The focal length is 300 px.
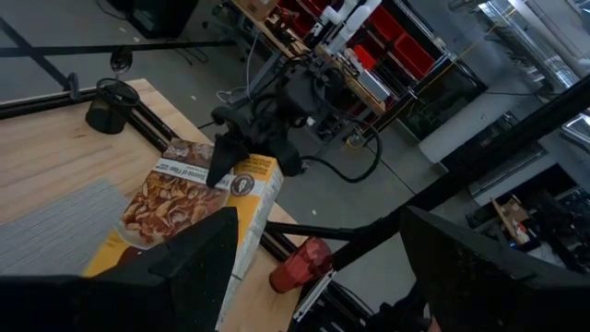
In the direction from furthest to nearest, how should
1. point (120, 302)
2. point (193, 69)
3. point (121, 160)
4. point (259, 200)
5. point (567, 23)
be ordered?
point (567, 23)
point (193, 69)
point (121, 160)
point (259, 200)
point (120, 302)

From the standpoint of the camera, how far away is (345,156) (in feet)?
13.53

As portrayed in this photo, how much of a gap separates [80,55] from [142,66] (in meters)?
0.44

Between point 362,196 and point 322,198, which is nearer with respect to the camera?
point 322,198

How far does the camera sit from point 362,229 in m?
0.72

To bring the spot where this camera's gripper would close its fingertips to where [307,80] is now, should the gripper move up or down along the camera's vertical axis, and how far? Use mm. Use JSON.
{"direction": "up", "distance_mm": 156}

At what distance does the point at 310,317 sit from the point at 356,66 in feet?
7.87

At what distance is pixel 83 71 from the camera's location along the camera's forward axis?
6.528ft

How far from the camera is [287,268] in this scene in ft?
2.38

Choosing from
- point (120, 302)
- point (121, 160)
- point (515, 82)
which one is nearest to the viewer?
point (120, 302)

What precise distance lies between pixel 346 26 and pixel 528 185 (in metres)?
4.75

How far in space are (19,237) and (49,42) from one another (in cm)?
212.2

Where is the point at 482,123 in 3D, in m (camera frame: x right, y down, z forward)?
(3.021, -0.743, 4.821)

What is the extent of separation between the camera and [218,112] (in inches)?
16.46

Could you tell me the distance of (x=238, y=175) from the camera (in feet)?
1.41

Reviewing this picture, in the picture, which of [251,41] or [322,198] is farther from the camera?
[251,41]

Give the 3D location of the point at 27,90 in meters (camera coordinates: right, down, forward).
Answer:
(-1.487, -0.429, 1.627)

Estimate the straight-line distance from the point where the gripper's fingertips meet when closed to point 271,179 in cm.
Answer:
32.2

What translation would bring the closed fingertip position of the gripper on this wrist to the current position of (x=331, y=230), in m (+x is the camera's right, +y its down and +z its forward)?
(0.075, 0.133, 0.633)

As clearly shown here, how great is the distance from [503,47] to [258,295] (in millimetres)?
5260

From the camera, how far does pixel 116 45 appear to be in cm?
239.5

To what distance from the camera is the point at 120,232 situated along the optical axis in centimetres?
40.9

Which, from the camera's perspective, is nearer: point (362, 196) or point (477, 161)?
point (477, 161)

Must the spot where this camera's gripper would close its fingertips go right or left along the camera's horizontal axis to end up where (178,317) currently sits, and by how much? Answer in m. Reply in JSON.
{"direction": "left", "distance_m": 0.036}

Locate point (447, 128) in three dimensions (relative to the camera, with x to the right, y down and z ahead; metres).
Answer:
(2.550, -0.679, 5.032)

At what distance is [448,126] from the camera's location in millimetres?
5017

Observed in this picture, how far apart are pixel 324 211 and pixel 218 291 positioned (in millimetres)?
2797
